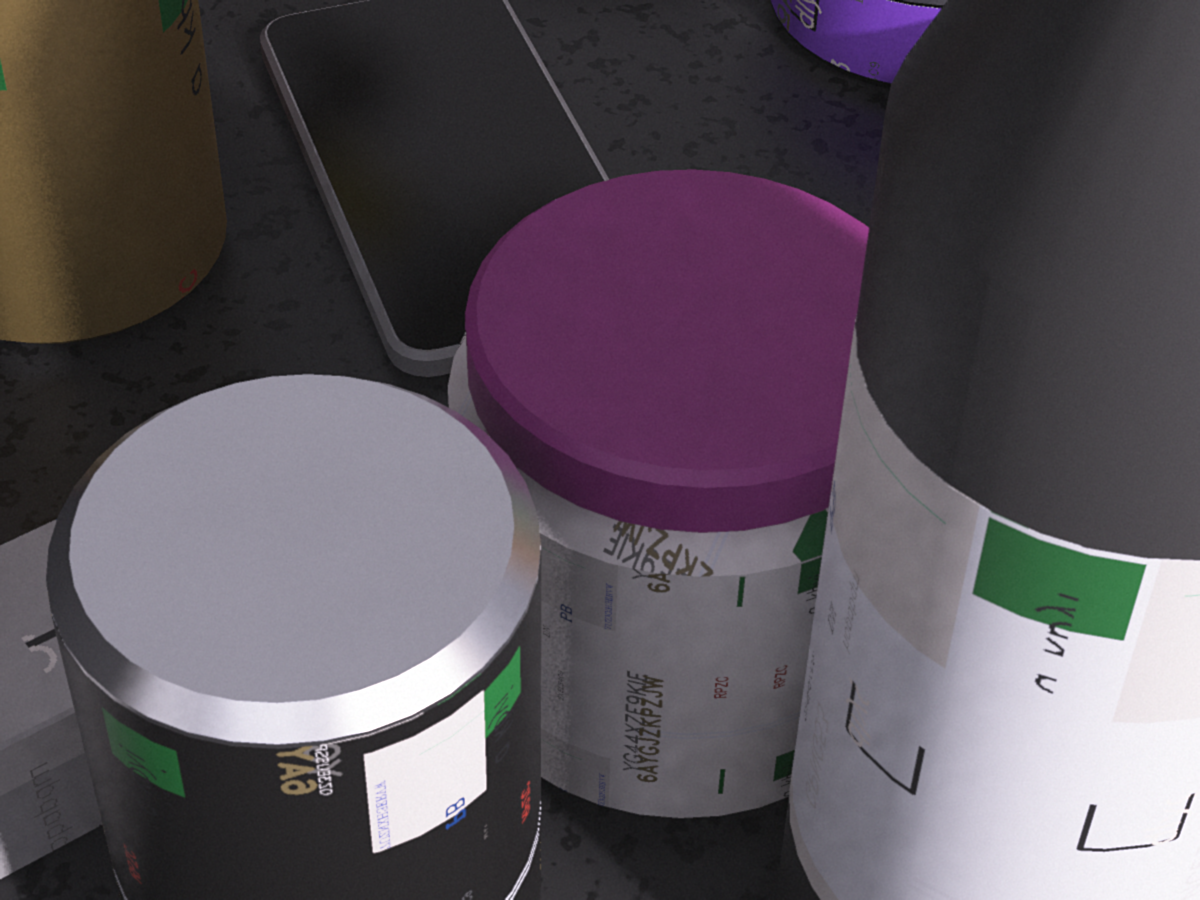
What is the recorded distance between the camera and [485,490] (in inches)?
13.28

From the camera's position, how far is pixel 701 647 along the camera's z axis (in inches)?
15.14

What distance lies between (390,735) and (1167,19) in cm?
14.6

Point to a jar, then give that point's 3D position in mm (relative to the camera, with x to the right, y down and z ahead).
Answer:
[670, 469], at (11, 3, 361)

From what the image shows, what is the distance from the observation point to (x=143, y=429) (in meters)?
0.34

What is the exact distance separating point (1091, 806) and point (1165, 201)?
104 millimetres

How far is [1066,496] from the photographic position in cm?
27.3

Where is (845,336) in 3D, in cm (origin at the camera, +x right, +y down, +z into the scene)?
(4.3, -2.0, 38.4)

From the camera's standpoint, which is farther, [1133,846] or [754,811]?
[754,811]

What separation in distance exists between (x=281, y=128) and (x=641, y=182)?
19.1cm

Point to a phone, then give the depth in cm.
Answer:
(424, 150), 55.8 cm

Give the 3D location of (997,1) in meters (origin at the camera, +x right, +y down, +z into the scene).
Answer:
(0.046, -0.052, 0.258)

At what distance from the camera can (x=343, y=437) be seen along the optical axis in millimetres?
344

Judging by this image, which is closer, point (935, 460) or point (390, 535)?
point (935, 460)

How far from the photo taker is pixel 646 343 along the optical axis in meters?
0.38

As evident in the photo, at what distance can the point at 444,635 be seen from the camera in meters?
0.32

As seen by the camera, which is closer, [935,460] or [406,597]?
[935,460]

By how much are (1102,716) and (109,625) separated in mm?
140

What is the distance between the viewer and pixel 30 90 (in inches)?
18.09
